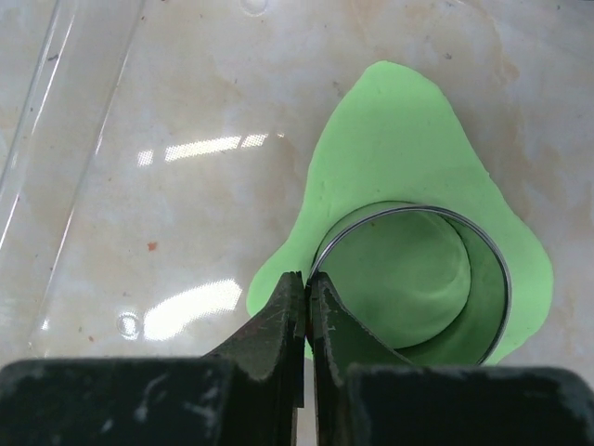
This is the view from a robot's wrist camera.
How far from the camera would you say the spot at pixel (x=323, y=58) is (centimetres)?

15.6 cm

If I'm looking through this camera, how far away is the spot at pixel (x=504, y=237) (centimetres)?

15.4 cm

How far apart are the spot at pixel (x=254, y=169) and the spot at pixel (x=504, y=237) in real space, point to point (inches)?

4.1 in

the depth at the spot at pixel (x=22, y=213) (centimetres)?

17.2 cm

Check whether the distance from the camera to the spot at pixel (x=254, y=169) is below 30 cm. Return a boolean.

true

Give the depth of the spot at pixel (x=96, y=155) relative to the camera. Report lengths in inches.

6.6 in

